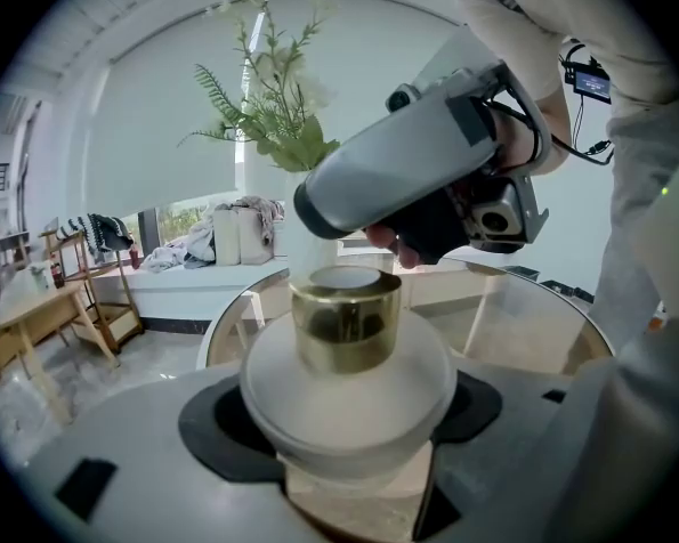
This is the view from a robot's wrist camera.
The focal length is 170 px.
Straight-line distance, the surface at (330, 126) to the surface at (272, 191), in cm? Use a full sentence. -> The direct distance between the surface at (330, 126) and the surface at (272, 191) works out to 47.8 centimeters.
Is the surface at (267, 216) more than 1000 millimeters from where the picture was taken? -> No
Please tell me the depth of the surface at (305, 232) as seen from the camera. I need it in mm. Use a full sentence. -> In this image, the depth of the surface at (305, 232) is roughly 224 millimeters.
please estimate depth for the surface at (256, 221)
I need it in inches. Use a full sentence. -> From the viewpoint of this photo, the surface at (256, 221) is 27.4 inches away.
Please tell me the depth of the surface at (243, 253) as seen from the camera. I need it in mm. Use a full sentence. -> Along the camera's viewing axis, the surface at (243, 253) is 709 millimeters out.
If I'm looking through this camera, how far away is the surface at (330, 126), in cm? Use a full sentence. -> From the lens, the surface at (330, 126) is about 76.5 centimeters away.
